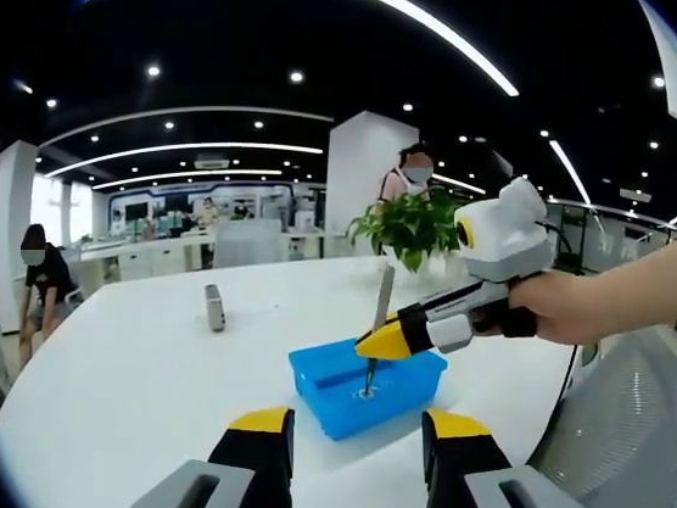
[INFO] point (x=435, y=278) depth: 94.1 cm
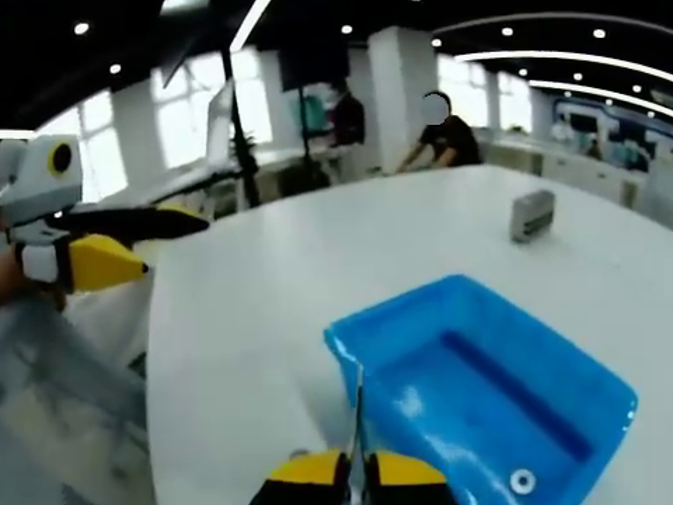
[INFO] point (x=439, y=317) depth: 22.0 cm
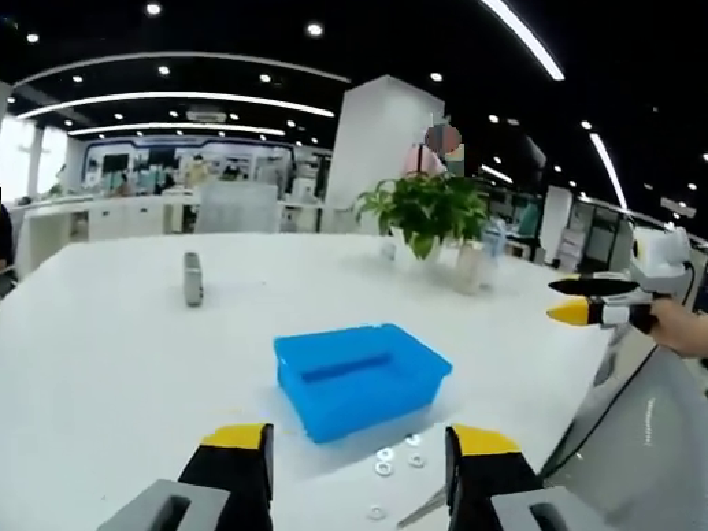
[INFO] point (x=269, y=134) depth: 457.7 cm
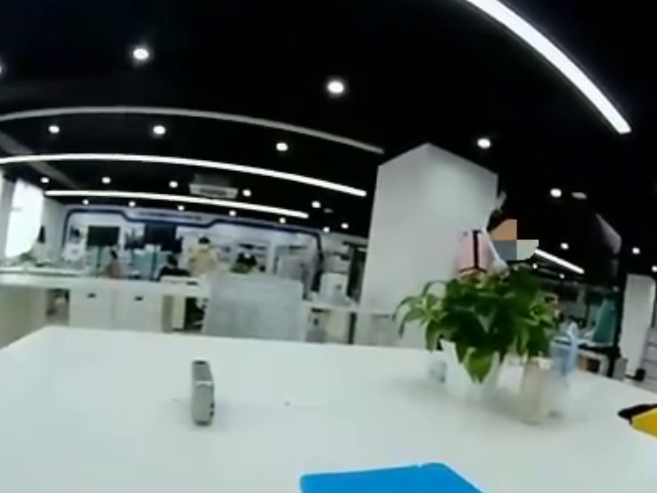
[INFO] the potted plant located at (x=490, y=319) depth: 65.7 cm
